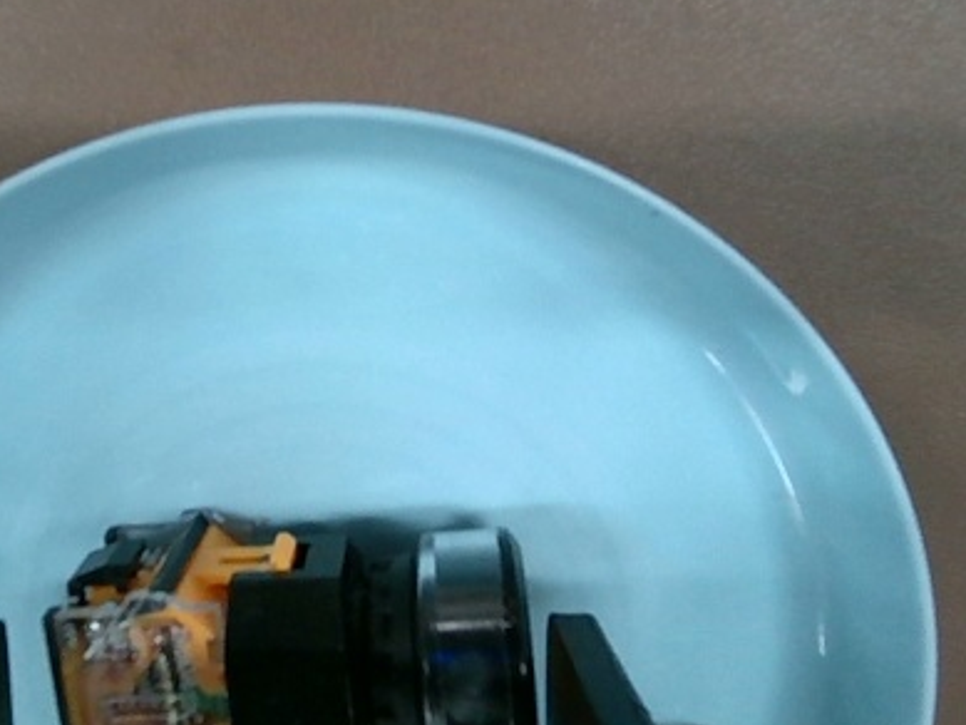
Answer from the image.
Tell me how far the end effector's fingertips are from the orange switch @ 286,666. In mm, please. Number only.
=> 34
